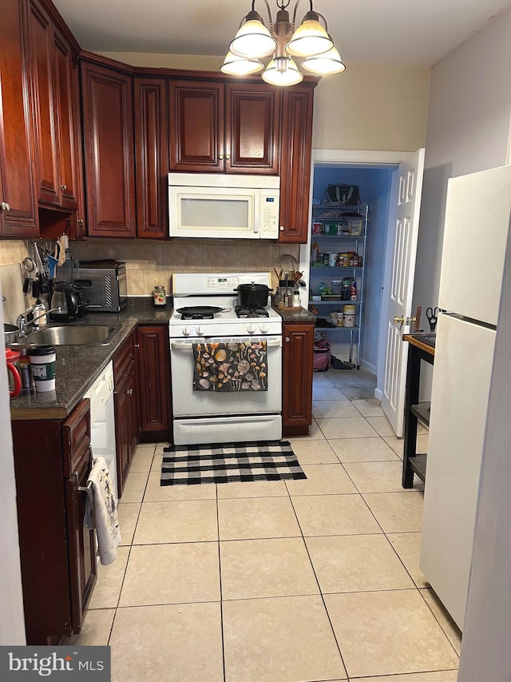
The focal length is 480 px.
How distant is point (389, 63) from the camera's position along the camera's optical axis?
3.53 metres

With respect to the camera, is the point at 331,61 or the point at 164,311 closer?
the point at 331,61

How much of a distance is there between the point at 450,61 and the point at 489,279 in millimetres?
2555

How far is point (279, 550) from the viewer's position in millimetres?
2209

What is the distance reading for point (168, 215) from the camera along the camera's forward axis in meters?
3.27

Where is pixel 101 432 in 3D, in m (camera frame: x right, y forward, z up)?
(-0.65, 2.03, -0.38)

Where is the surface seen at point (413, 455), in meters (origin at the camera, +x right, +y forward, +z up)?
(0.91, 2.76, -0.66)

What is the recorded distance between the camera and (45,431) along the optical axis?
149cm

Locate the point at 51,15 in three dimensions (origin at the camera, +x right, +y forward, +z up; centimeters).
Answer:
(-100, 235, 159)

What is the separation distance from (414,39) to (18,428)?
3.25 meters

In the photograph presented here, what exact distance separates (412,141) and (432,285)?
1146 mm

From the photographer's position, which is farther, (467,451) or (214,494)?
(214,494)

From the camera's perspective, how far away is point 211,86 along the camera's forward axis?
3.12 metres

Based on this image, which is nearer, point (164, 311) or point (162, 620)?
point (162, 620)

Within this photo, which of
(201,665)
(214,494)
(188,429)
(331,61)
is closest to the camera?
(201,665)

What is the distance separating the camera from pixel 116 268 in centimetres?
323

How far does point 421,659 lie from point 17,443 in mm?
1523

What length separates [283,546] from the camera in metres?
2.24

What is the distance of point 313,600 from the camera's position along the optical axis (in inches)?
74.9

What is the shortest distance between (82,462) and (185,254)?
2265mm

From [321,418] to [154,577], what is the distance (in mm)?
2064

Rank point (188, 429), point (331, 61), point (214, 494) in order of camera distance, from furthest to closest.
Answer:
1. point (188, 429)
2. point (214, 494)
3. point (331, 61)

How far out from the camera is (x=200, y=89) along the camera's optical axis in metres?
3.12
